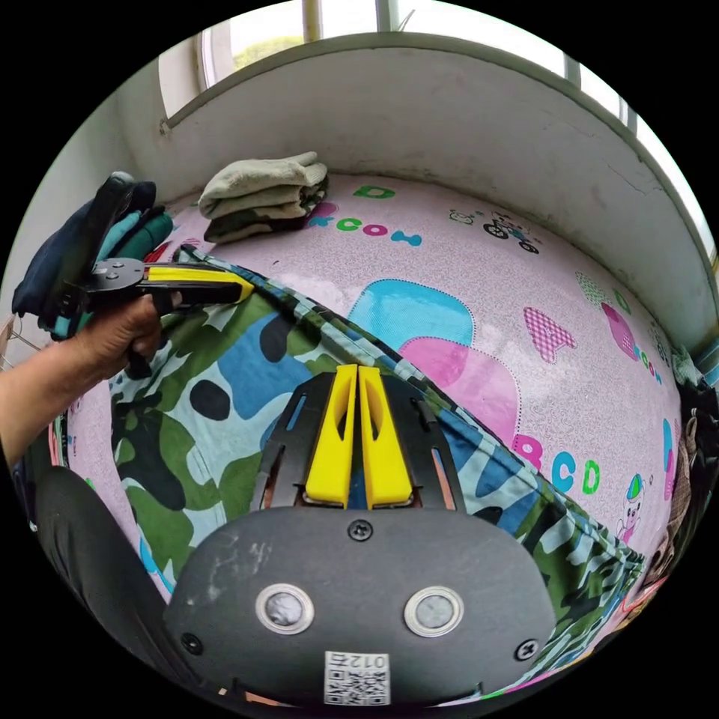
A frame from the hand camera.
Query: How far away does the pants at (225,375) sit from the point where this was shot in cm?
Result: ~19.6 cm.
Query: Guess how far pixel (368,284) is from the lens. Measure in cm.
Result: ~26.8 cm.
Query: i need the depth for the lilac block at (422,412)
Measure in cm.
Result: I can't spot any lilac block.
